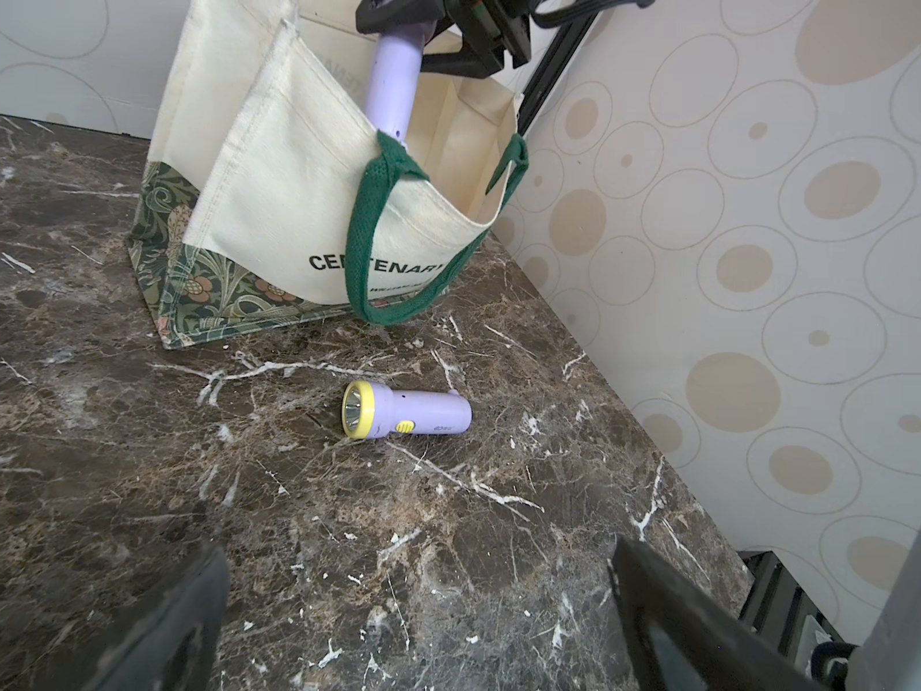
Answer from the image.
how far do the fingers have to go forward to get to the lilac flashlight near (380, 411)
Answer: 19.5 centimeters
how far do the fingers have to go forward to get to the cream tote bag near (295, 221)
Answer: 19.7 centimeters
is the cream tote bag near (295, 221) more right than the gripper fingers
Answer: no
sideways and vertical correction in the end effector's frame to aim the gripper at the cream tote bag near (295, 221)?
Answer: 8.1 centimeters left; 4.1 centimeters up
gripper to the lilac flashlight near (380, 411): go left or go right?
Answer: left
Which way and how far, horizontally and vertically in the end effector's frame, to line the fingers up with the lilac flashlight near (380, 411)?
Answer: 3.1 centimeters left; 9.8 centimeters down
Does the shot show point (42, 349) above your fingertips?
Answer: yes
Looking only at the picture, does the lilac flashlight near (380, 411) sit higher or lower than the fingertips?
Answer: higher
